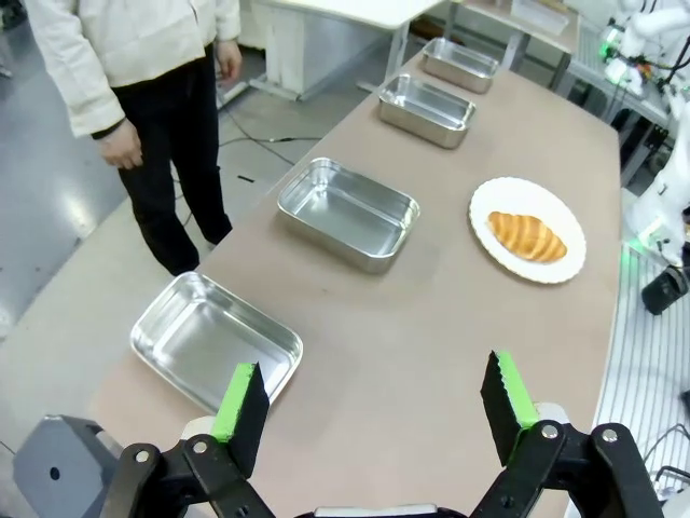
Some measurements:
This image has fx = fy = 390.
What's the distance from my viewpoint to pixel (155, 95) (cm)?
76.7
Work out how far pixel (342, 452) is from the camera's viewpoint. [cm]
41.1
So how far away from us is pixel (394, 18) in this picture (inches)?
42.9
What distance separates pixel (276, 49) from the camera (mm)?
2014
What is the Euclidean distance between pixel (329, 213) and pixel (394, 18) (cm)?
89.1
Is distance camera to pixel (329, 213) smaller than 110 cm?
yes
